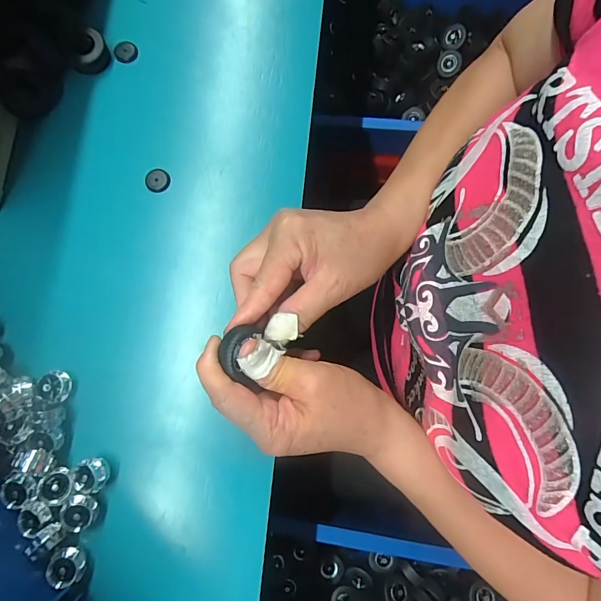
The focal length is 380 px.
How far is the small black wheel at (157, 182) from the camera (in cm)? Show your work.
Edge pixels: (144, 180), (170, 180)
Actual size ≈ 2.3 cm
Size in the image = 170 - 144 = 26 px
Depth = focal length * actual size / size in the image = 380 * 2.3 / 26 = 33.6 cm
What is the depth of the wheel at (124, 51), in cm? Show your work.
Edge pixels: (113, 52), (138, 52)
Actual size ≈ 2.4 cm
Size in the image = 138 - 113 = 25 px
Depth = focal length * actual size / size in the image = 380 * 2.4 / 25 = 36.5 cm
